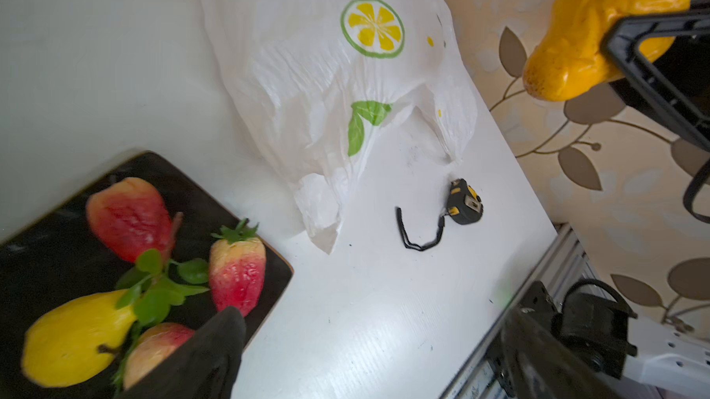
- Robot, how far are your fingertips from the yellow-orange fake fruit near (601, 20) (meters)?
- 0.183 metres
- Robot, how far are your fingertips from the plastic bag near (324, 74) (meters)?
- 0.212 metres
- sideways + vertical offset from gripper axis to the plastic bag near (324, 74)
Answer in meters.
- left: 0.043 metres, up: 0.056 metres
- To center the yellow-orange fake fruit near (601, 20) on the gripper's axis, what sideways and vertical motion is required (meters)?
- right: 0.124 metres, up: 0.093 metres
